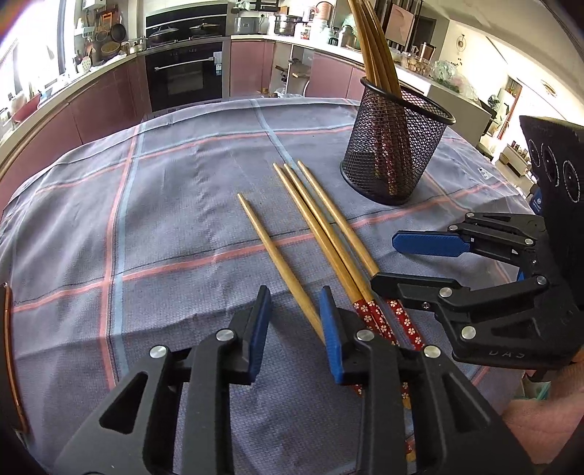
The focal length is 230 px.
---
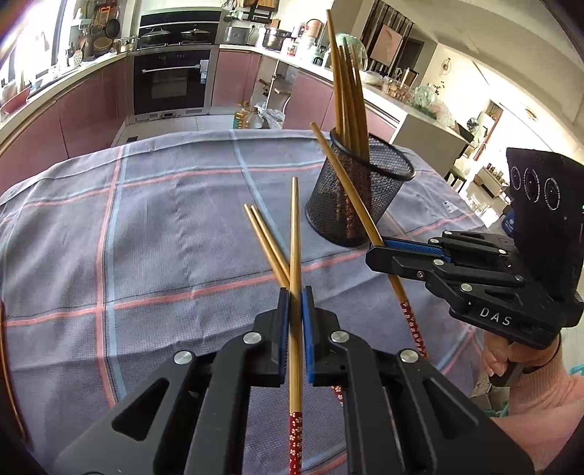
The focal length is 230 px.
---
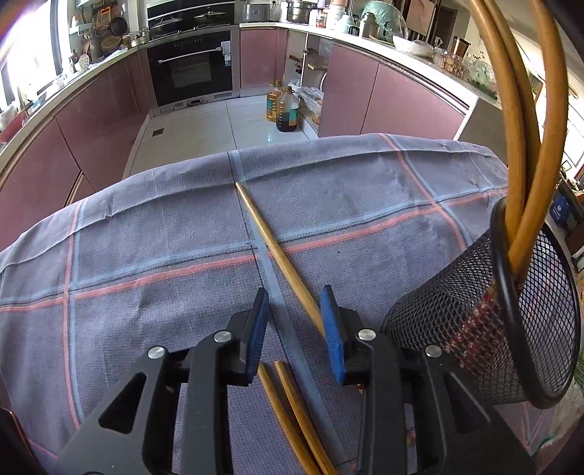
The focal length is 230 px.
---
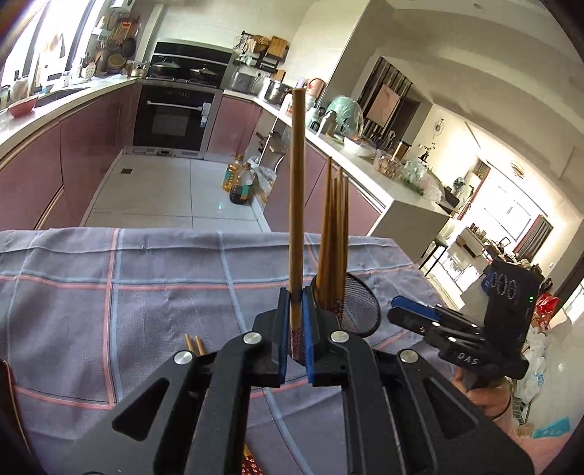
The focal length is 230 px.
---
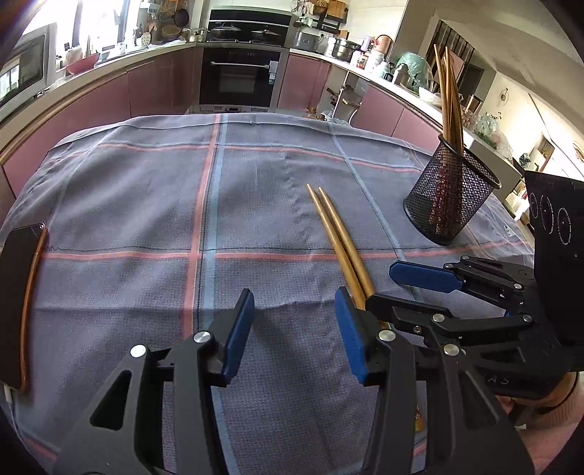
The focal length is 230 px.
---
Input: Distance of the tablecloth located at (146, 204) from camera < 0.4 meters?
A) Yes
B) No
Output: A)
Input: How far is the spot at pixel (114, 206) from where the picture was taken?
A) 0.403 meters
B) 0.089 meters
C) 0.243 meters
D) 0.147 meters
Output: D)
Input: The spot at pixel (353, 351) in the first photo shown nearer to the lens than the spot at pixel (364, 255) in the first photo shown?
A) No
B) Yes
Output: B)
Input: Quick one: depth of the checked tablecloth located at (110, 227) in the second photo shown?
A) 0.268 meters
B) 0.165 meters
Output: B)
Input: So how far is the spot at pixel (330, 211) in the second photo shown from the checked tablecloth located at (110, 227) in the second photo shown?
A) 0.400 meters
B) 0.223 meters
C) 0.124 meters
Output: B)
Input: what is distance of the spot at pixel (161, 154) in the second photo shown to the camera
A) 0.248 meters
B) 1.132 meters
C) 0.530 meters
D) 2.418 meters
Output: A)
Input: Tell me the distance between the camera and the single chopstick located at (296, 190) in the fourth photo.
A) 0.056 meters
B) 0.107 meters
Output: B)
